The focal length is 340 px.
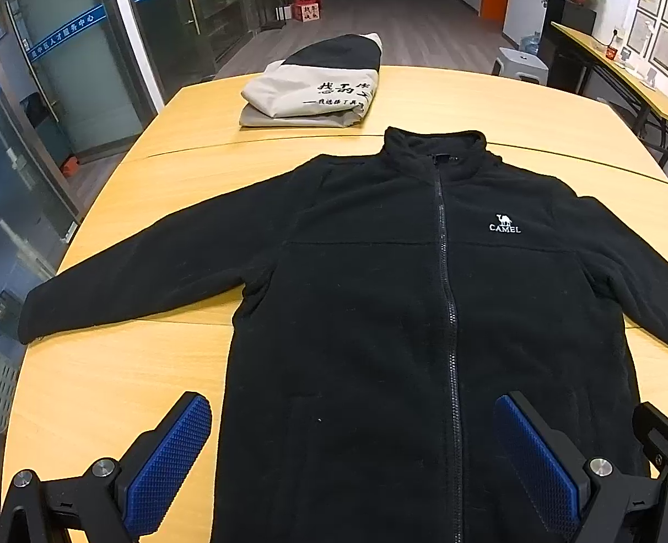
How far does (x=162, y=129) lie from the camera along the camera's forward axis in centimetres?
78.5

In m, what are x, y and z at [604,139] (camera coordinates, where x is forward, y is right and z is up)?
(0.658, 0.715, 0.378)

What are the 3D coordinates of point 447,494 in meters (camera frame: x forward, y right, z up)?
(0.274, 0.111, -0.220)

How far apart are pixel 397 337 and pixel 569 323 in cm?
23.4

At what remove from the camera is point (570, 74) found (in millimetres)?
1994

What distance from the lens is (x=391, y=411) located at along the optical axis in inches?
13.10

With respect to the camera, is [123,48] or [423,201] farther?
[123,48]

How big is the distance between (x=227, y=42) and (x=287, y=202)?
3.84 m

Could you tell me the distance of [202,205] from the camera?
545mm

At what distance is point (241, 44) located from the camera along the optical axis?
3.45m

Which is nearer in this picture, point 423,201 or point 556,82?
point 423,201

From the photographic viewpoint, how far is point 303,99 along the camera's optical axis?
667mm

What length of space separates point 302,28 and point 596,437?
15.913ft

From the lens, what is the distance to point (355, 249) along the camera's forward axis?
459mm

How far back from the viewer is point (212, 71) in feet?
9.44

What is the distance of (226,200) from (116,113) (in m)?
2.31

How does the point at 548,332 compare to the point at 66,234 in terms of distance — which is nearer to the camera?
the point at 548,332
